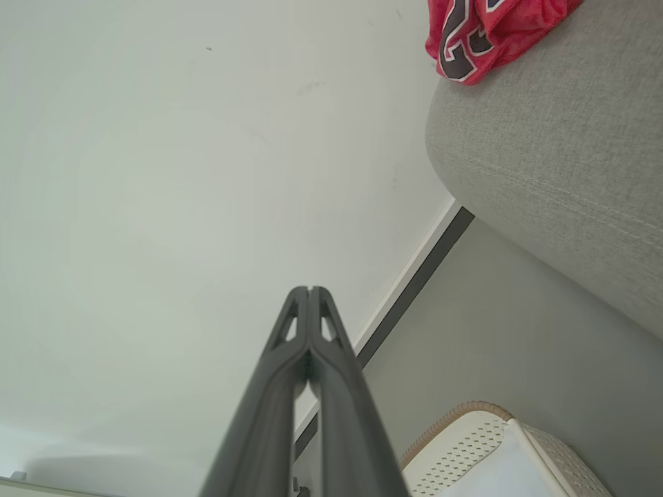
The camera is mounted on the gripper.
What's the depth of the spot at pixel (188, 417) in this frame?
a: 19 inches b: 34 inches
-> b
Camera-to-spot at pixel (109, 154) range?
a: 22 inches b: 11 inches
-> a
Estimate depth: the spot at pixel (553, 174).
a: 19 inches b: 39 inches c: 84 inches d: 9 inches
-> d
